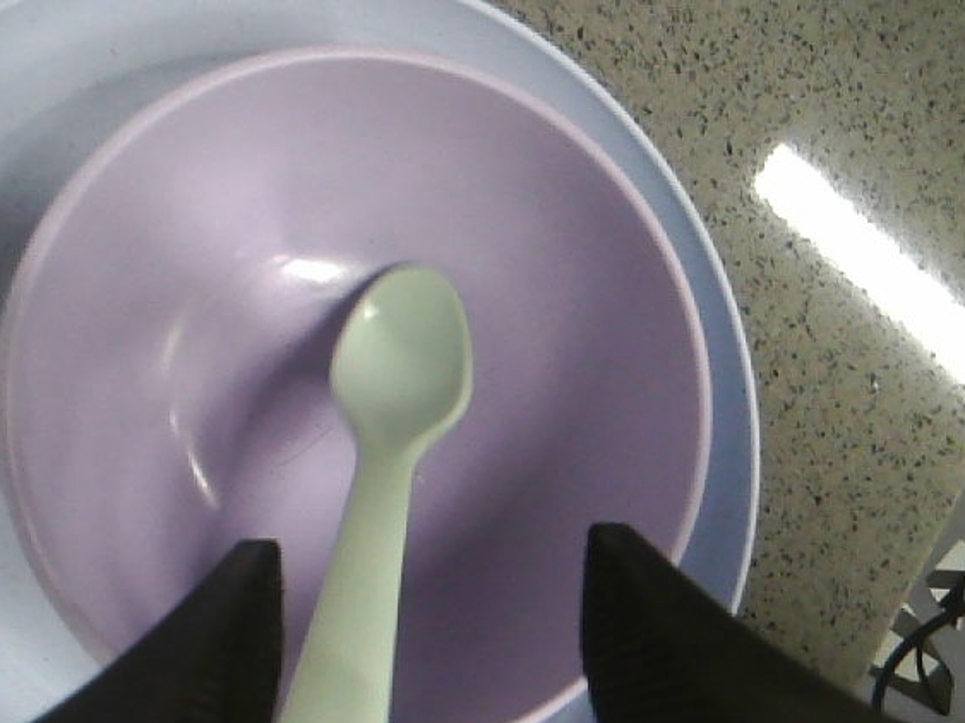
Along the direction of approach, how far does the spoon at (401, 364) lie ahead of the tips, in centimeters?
8.9 cm
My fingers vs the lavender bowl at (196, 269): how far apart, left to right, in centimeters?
Left by 5.1 cm
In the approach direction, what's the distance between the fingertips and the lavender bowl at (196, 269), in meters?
0.084 m
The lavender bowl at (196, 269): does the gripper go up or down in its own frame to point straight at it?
Up
